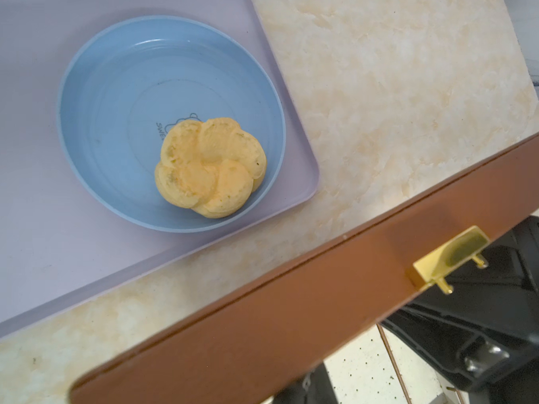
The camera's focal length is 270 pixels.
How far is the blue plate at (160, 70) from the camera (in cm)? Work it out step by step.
Actual span ~ 19.3 cm
Edges: (168, 231), (175, 17)
Span in the image = sqrt((175 - 168)**2 + (231 - 17)**2) = 214 px
Depth = focal length * actual span / span in the image = 270 * 19.3 / 214 = 24.4 cm
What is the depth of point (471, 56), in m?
0.440
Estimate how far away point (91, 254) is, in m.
0.238
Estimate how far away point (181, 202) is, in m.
0.231
